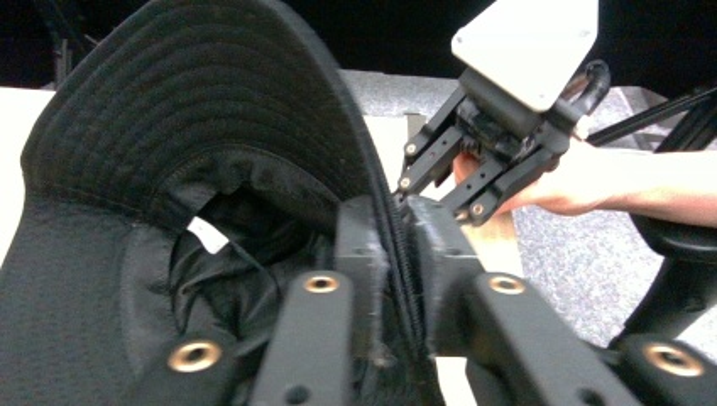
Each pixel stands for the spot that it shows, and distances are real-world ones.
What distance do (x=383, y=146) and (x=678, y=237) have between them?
0.26 m

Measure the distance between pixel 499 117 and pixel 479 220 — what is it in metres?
0.06

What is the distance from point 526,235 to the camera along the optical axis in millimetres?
1126

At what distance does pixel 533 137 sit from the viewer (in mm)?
199

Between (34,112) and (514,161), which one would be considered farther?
(34,112)

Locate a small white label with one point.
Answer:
(207, 235)

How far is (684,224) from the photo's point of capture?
0.30 metres

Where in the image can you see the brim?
(220, 93)

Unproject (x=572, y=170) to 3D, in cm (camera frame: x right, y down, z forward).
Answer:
(14.3, -2.2, 24.4)

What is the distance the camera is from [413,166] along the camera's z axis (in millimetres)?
222

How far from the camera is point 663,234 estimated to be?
0.968 feet

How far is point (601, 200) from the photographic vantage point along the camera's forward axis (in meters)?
0.26

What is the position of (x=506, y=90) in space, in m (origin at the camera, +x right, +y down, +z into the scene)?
(0.073, -0.056, 0.181)

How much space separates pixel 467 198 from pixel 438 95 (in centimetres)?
121.3

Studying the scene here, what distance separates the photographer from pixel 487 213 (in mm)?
201

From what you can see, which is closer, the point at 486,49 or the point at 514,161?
the point at 486,49

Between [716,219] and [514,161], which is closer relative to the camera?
[514,161]

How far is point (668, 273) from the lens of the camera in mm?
385

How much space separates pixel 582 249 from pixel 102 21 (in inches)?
63.68
